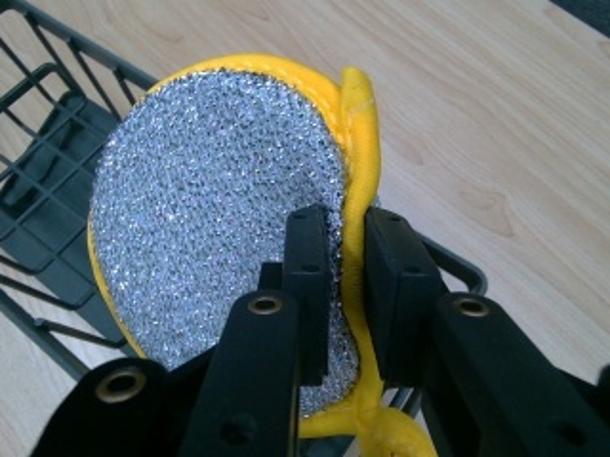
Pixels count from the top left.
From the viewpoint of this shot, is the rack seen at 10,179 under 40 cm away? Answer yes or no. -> yes
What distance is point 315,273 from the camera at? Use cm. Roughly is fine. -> I'd say 8 cm.
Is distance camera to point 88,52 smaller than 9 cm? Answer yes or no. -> no
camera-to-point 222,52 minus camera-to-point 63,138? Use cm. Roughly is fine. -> I'd say 7 cm.
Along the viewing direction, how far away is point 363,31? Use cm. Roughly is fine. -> Close to 30 cm.
